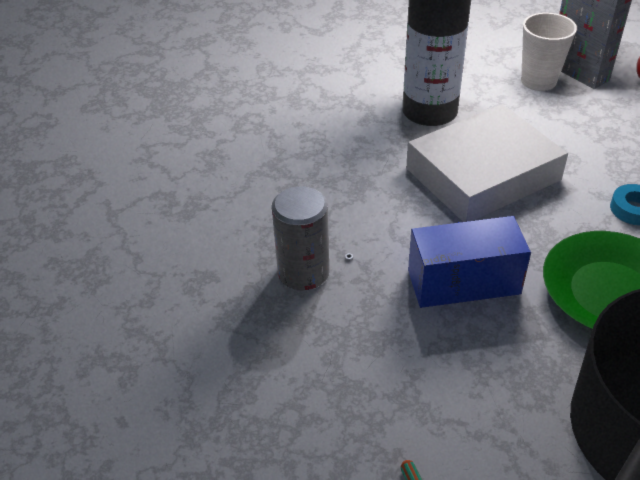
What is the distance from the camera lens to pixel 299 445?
83.7 cm

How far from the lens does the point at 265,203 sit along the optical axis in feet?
3.635

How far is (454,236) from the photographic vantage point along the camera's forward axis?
94.6 centimetres

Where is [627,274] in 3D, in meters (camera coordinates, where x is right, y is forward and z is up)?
(0.385, 0.992, -0.043)

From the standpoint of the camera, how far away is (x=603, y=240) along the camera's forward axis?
1016 millimetres

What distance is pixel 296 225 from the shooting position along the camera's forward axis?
90.6 centimetres

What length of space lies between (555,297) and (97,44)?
92.9 cm

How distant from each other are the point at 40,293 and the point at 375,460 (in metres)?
0.474

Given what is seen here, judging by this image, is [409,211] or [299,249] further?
[409,211]

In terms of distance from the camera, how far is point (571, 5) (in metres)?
1.242

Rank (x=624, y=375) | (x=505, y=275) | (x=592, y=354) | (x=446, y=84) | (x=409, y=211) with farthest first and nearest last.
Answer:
(x=446, y=84) > (x=409, y=211) > (x=505, y=275) > (x=624, y=375) > (x=592, y=354)

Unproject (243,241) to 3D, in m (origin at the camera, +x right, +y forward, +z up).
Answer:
(-0.102, 1.056, -0.002)

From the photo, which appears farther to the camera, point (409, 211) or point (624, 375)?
point (409, 211)

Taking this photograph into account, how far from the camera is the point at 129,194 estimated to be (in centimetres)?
112.9

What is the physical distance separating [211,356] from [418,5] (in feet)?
1.833

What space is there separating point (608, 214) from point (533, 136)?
150 mm

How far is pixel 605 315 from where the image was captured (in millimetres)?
814
